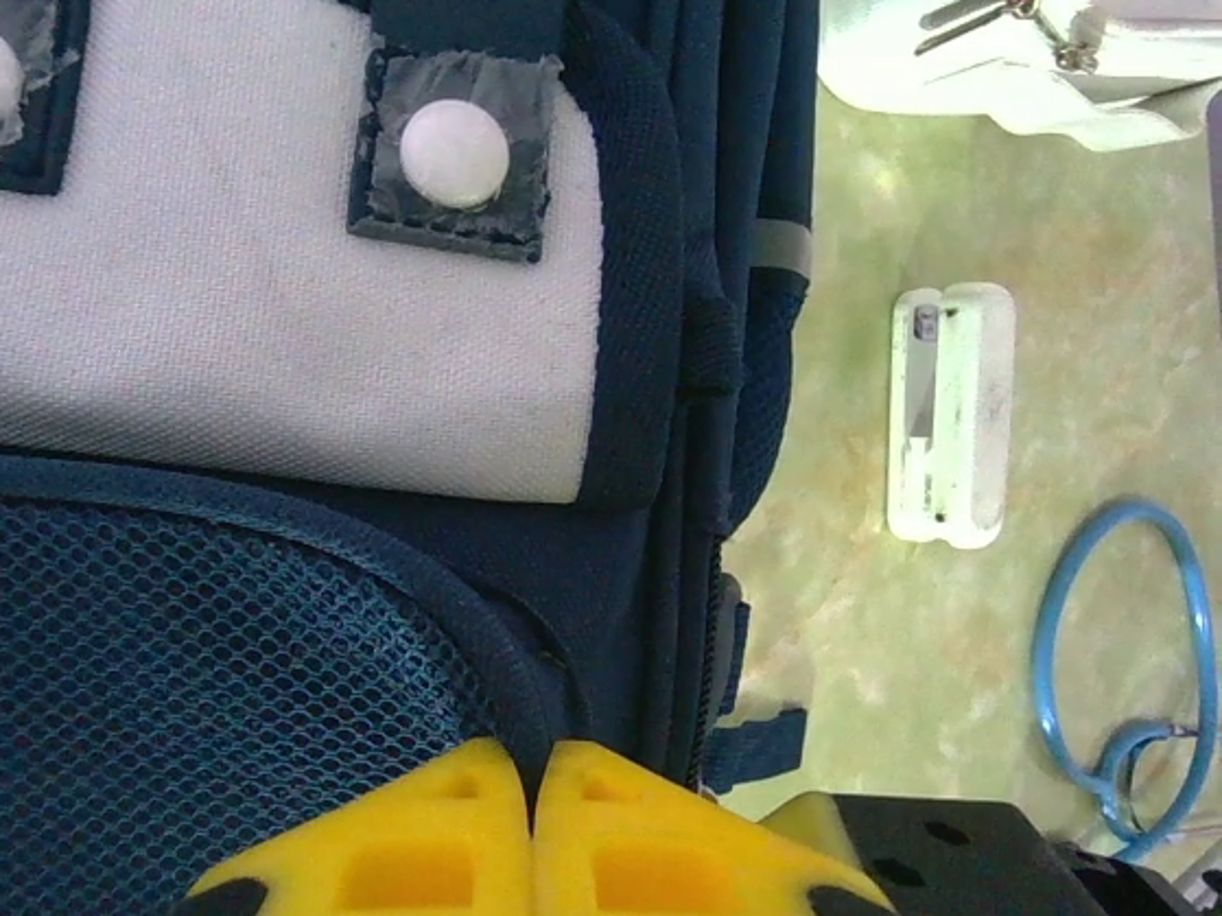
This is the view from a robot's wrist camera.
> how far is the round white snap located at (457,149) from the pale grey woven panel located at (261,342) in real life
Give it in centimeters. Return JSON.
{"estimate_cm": 3.0}
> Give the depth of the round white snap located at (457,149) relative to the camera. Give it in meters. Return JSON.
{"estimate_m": 0.093}
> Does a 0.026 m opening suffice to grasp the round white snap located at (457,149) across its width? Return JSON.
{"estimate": true}
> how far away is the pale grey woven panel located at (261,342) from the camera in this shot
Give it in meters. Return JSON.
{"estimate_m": 0.091}
